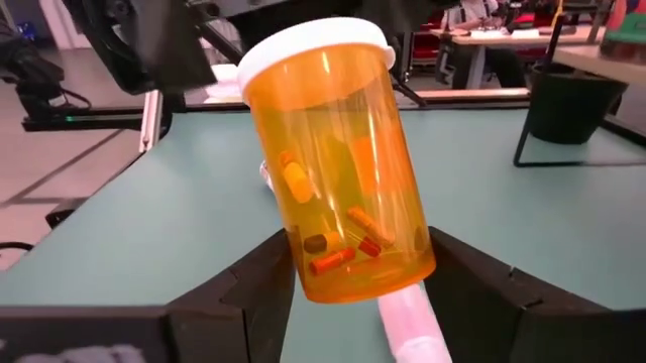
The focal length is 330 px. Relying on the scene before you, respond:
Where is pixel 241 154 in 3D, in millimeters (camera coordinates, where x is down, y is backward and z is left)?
(-40, -468, 118)

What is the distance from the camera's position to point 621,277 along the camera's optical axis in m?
0.26

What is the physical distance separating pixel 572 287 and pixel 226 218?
0.31 metres

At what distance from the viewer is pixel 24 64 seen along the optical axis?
539mm

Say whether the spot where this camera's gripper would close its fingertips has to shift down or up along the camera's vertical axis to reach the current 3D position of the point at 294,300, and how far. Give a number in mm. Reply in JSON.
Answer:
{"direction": "down", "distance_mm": 73}

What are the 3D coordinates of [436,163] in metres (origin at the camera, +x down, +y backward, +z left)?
(-0.025, -0.436, -0.150)

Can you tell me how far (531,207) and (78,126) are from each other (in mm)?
741

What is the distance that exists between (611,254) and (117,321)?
1.229 feet

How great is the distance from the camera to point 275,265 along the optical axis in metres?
0.08

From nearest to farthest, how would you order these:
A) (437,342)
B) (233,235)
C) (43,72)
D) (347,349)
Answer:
(437,342)
(347,349)
(233,235)
(43,72)

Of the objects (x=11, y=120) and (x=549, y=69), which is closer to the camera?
(x=549, y=69)

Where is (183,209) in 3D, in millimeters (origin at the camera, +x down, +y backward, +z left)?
(29, -357, 155)

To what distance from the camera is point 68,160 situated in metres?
2.40

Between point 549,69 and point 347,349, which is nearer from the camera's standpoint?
point 347,349

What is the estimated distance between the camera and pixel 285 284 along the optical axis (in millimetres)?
87

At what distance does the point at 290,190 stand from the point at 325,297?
2.9 centimetres

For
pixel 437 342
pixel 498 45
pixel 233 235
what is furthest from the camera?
pixel 498 45

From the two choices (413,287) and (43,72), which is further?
(43,72)

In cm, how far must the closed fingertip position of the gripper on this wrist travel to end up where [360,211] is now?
3.1

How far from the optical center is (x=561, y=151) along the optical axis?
0.46 m

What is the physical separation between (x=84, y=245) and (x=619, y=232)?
0.51 m

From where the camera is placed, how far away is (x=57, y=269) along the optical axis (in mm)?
282

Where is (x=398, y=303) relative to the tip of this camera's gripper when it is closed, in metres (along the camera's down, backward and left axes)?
(0.060, -0.103, -0.037)

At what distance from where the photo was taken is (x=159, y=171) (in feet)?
1.42

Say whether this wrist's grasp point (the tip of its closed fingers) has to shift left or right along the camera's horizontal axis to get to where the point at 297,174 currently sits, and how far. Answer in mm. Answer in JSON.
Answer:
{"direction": "left", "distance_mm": 17}

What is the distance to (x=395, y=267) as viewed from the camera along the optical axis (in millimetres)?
80

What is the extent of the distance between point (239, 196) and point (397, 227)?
1.045ft
